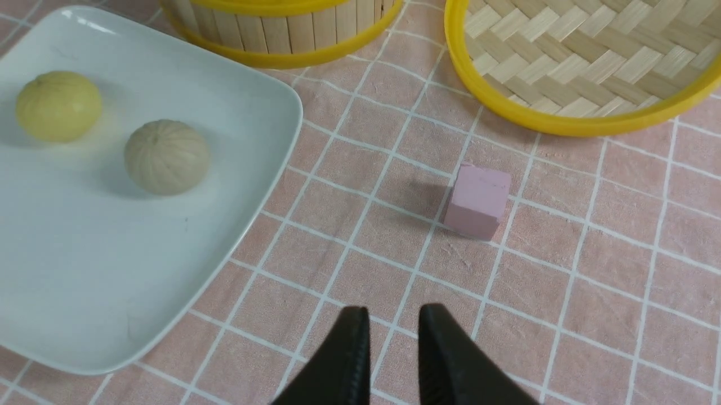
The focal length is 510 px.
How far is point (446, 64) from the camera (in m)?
0.424
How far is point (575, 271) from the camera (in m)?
0.338
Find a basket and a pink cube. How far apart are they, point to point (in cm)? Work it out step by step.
Basket: at (279, 34), depth ≈ 38.7 cm
Pink cube: at (479, 197), depth ≈ 32.3 cm
Gap in the image plane ≈ 18.6 cm
Depth gap = 38.7 - 32.3 = 6.4 cm
Straight-line distance = sqrt(gap in the image plane^2 + depth gap^2) = sqrt(18.6^2 + 6.4^2) = 19.7 cm
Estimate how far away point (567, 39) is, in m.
0.417
